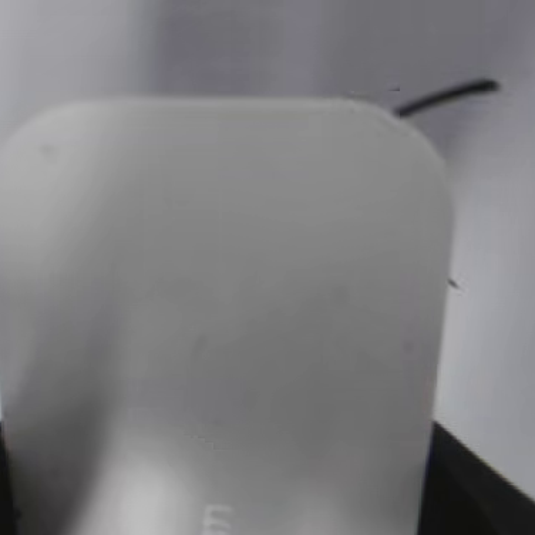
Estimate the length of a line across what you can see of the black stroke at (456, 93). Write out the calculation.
Real span ≈ 2.5 cm
Edge pixels: (393, 113), (496, 81)
Span in pixels = sqrt((496 - 393)^2 + (113 - 81)^2) = 108 px
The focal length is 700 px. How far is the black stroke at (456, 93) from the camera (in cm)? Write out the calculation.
Depth = focal length * real span / span in pixels = 700 * 2.5 / 108 = 16.2 cm
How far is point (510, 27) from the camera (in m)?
0.164
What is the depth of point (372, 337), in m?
0.096
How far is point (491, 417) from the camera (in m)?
0.198
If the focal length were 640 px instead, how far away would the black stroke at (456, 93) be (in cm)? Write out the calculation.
Depth = focal length * real span / span in pixels = 640 * 2.5 / 108 = 14.8 cm
